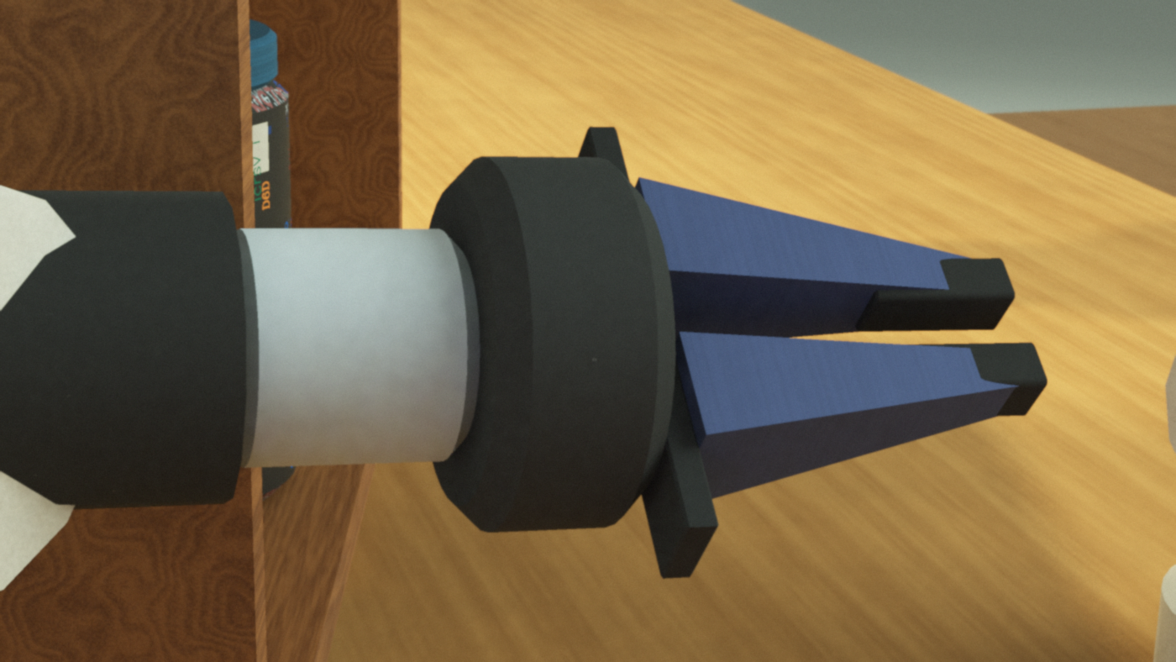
- measured depth of the point at column 372, row 207 (cm): 83.1
- the point at column 372, row 207 → the point at column 285, row 470 length (cm): 18.0
- range to the point at column 597, row 341 (cm): 35.9
- the point at column 442, row 36 z-depth (cm): 157.2
- distance camera to the point at column 285, row 470 (cm): 67.6
- measured depth of the point at column 1013, row 269 (cm): 100.6
- the point at column 892, row 622 z distance from camera (cm): 63.7
